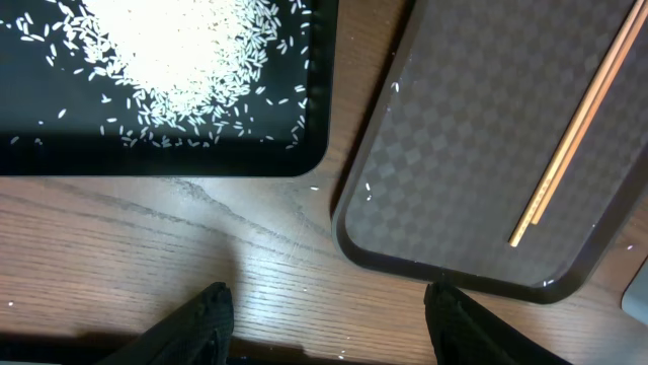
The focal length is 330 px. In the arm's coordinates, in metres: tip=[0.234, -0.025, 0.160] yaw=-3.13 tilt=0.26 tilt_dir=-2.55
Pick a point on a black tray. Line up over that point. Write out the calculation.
Black tray: pixel (42, 89)
Where the gripper would land: (280, 169)
Offset right in the image ≈ -0.145 m
Offset up in the image ≈ 0.052 m
Image right, in the arm's axes = (cos(yaw), sin(yaw)) = (cos(-3.13), sin(-3.13)) = (-1.000, -0.012)
Image up, in the arm's axes = (-sin(yaw), cos(yaw)) = (0.012, -1.000)
Move = offset right × image right + offset up × image up = -0.145 × (-1.000, -0.012) + 0.052 × (0.012, -1.000) = (0.146, -0.050) m
Target = tip + move = (0.234, -0.025) + (0.146, -0.050) = (0.380, -0.075) m
Distance to move = √(0.146² + (-0.050)²) = 0.154 m
Lined up before the move (within 0.02 m)? 0.154 ≥ 0.02, so no
